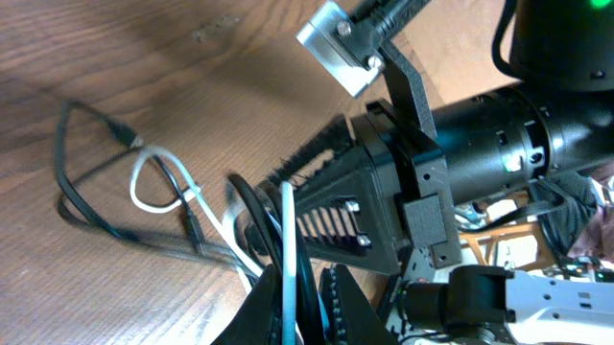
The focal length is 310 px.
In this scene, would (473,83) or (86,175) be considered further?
(473,83)

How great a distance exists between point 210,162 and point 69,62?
0.497 ft

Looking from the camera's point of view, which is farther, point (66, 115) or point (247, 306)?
point (66, 115)

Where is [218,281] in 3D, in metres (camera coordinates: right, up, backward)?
(-0.091, -0.109, -0.312)

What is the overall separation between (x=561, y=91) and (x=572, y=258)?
1904 mm

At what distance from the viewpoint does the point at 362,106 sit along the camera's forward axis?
0.566 m

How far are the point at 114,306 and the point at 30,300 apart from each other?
5.4 centimetres

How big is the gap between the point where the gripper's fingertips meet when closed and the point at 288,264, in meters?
0.016

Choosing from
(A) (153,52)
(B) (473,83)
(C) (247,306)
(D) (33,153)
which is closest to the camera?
(C) (247,306)

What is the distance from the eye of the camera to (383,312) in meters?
0.440

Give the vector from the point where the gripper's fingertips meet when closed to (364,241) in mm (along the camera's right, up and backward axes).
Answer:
(28, 0, -56)

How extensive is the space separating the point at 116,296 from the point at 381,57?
10.64 inches

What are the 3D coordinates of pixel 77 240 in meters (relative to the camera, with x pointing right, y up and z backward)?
(-0.185, -0.054, -0.246)

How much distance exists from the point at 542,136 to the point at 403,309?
13.94 inches

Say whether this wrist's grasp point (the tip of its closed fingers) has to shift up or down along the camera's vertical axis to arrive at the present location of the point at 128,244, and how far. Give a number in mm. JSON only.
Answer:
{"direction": "down", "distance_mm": 29}

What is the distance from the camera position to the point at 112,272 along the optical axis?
256mm

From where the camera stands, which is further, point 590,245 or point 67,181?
point 590,245

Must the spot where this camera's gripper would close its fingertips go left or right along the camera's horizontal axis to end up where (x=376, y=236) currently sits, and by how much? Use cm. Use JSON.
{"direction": "right", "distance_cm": 3.2}

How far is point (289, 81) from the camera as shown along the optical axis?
1.494 feet

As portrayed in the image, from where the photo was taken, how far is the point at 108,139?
0.279m

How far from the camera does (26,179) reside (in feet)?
0.769

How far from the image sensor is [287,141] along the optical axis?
423 millimetres

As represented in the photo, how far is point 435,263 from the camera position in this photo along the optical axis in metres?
0.147

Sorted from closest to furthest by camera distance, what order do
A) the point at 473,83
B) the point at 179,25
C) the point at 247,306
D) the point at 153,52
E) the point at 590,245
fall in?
the point at 247,306
the point at 153,52
the point at 179,25
the point at 473,83
the point at 590,245

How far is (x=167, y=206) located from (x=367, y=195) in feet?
0.754

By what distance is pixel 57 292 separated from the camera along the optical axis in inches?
9.05

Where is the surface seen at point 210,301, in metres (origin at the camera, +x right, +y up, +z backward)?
(-0.096, -0.125, -0.302)
